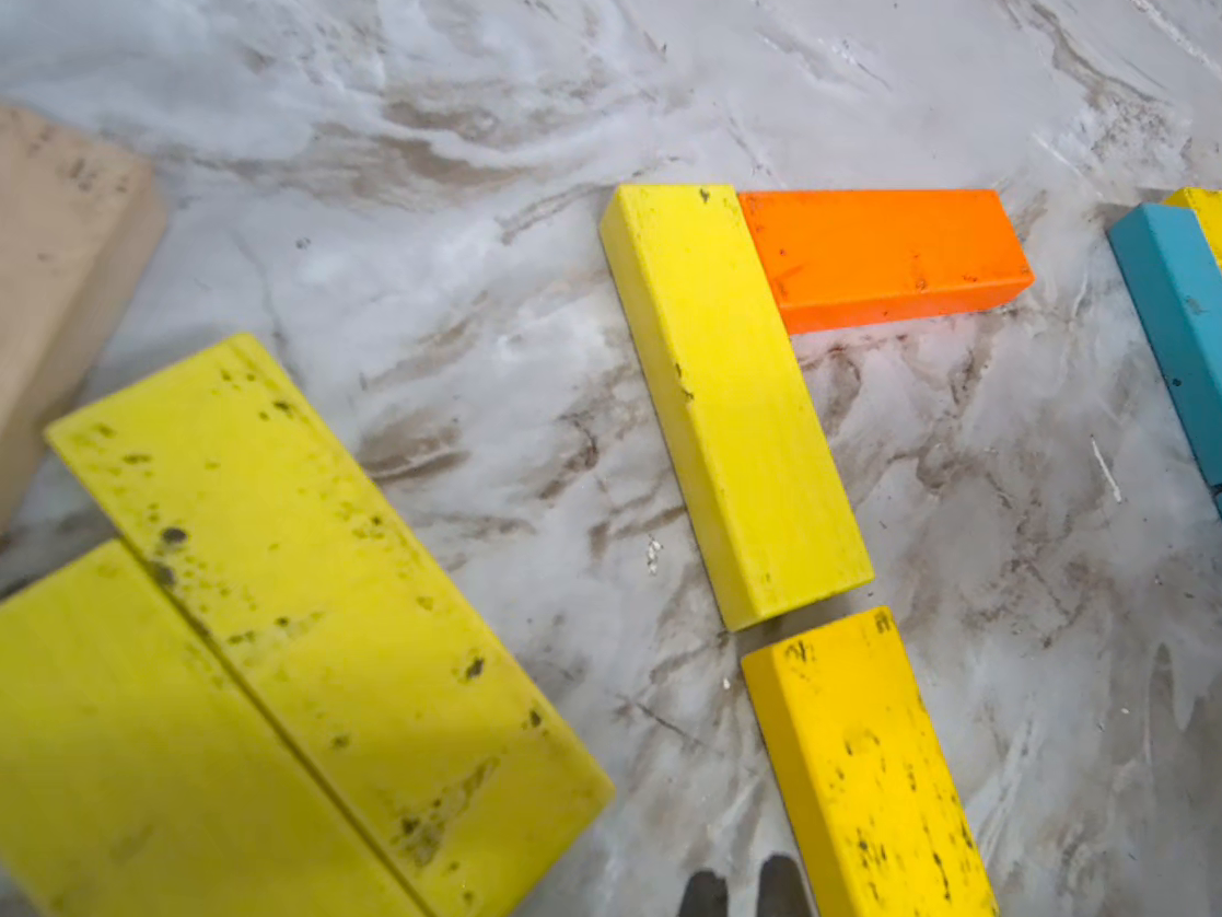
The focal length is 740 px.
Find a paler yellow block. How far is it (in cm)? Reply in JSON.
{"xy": [207, 457], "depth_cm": 10.8}
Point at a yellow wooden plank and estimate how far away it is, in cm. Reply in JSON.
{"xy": [768, 508], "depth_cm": 14.2}
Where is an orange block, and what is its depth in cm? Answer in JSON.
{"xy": [871, 257], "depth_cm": 17.8}
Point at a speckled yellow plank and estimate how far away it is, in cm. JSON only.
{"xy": [76, 718], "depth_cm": 9.3}
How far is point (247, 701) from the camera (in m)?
0.103
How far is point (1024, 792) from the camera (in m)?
0.165
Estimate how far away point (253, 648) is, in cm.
10.4
